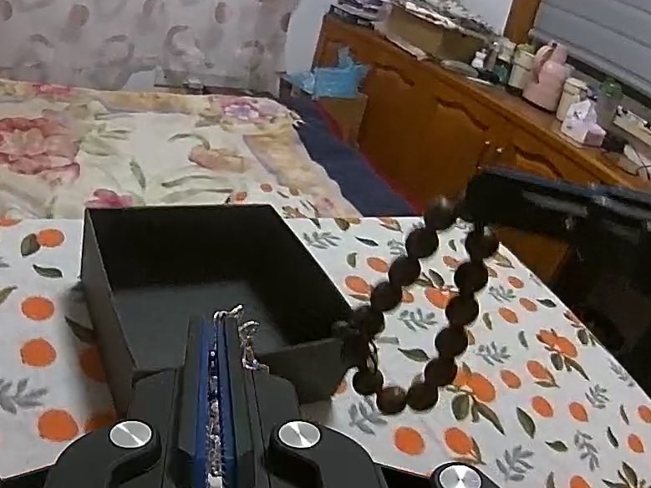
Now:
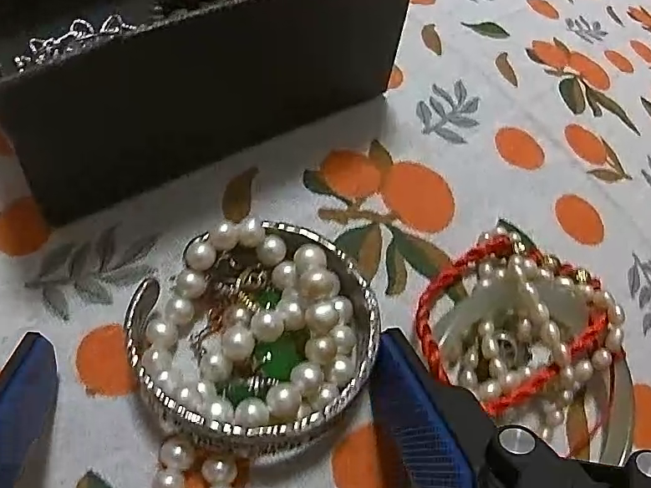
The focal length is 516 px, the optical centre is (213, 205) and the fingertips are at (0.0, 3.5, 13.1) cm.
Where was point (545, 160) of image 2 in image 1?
[424, 450]
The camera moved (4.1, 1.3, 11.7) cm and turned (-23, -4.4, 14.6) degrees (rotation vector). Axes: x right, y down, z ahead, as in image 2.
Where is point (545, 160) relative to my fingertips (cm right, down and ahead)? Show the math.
Match in image 1: (424, 450)
Lens distortion: large, but it mostly cancels out here
With the camera's turn undone = (424, 450) rotated by (23, 4.4, -14.6) degrees = (480, 172)
Parallax in x = 480 - 545 = -65 px
Pixels from centre = 480 - 213 = 267 px
Depth = (focal length * move right - pixels from centre * move ahead) / parallax = (516 * 4.1 - 267 * 11.7) / (-65) = (2115.6 - 3123.9) / (-65) = -1008.3 / (-65) = 15.5 cm
Right of the camera ~ 11.8 cm
Down from the camera ~ -1.6 cm
From the fingertips = (right, down, depth) - fingertips = (11.8, -1.6, 15.5) - (0.0, 3.5, 13.1) = (11.8, -5.1, 2.4) cm
Would closing now pinch that exact spot? no
